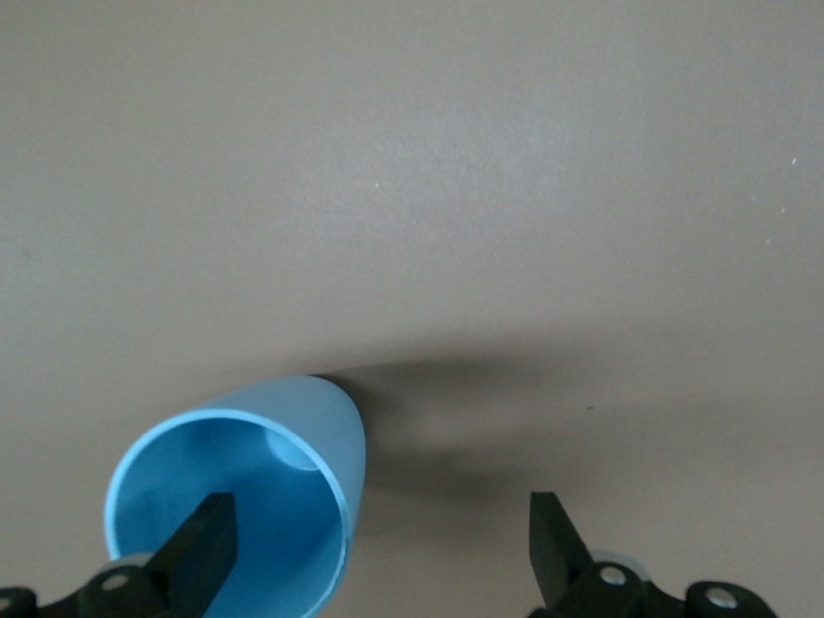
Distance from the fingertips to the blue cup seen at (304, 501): 73 mm.
